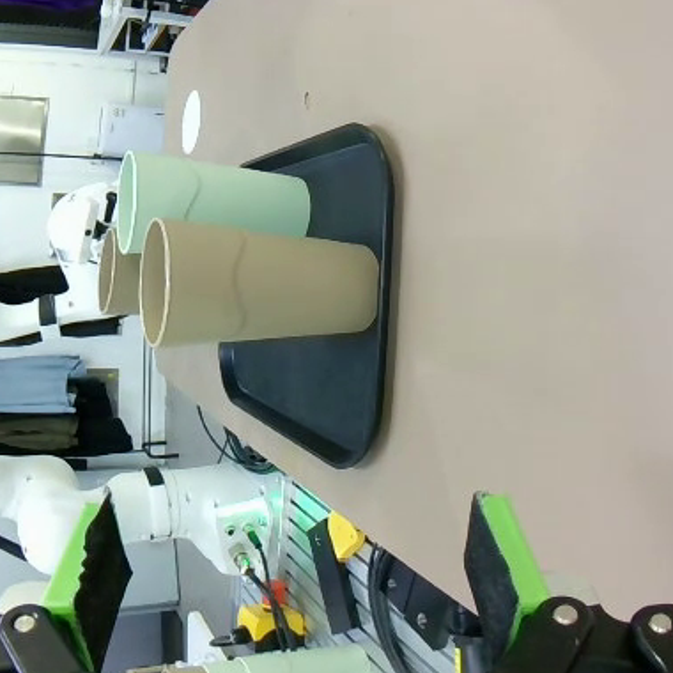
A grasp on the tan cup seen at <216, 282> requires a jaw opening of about 6.9 centimeters.
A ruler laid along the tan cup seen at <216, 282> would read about 17.0 centimeters.
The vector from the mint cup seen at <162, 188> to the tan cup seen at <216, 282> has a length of 13.7 centimeters.
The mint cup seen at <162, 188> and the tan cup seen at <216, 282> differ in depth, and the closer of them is the tan cup.
